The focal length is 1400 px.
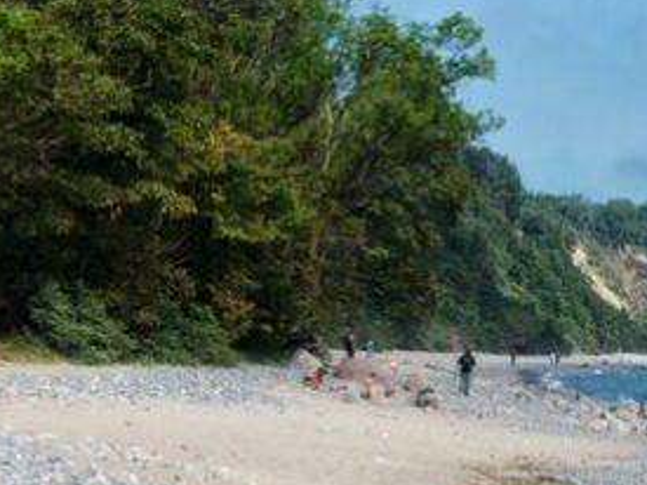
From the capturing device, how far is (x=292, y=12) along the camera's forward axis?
61.6m

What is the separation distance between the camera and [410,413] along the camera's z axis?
3975 centimetres

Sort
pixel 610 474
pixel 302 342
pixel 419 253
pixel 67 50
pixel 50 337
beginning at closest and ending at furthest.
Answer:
pixel 610 474, pixel 67 50, pixel 50 337, pixel 302 342, pixel 419 253

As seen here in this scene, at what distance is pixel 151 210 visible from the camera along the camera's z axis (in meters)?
48.4

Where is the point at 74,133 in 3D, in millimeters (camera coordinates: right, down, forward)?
(-7045, -3224, 42389)

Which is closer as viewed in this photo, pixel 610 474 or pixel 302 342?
pixel 610 474

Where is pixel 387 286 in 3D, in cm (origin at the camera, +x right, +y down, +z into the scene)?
(344, 227, 7431)

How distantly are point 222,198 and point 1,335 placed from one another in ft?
28.0

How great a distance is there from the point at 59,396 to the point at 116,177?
701 inches

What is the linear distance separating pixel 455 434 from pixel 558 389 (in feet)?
132

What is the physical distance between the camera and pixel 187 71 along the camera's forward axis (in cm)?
4701

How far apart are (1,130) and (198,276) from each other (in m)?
17.7

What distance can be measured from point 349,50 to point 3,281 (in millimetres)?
21513

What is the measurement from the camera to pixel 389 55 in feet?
207

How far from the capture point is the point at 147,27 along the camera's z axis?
46.4 m

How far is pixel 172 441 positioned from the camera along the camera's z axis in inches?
917

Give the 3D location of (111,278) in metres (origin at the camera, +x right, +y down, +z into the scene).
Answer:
(-6.95, 1.17, 49.62)

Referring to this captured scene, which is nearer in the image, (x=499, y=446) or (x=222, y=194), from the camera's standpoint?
(x=499, y=446)

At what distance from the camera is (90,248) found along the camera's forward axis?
4899cm

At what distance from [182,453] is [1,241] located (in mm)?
26383

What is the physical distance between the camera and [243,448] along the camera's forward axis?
79.1 feet

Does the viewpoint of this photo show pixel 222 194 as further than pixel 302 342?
No

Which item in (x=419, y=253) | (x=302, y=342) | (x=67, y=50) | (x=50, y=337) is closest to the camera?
(x=67, y=50)
